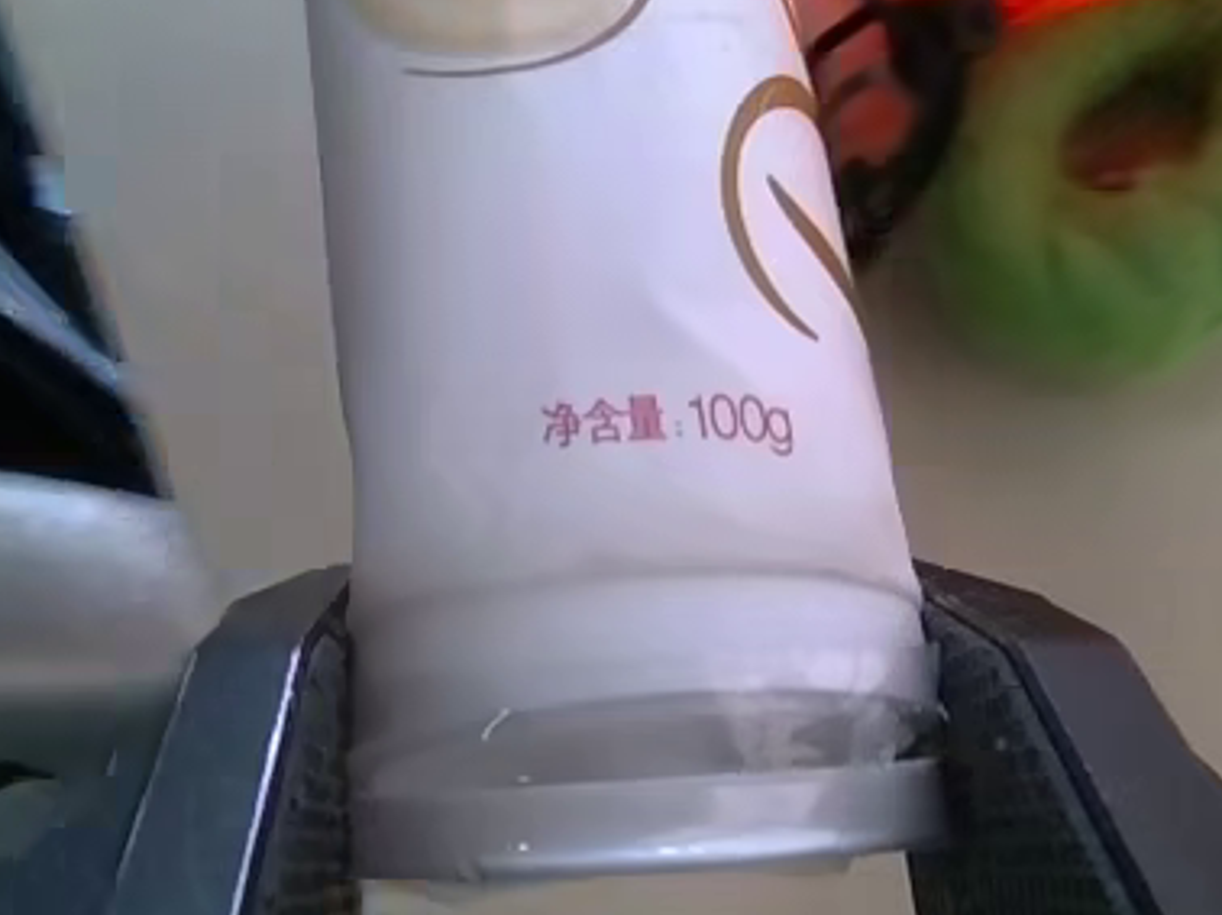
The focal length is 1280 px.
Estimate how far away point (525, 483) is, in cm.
8.1
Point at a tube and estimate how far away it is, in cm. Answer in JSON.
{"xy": [580, 227], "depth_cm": 8.7}
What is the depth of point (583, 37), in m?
0.092
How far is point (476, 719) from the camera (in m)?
0.076
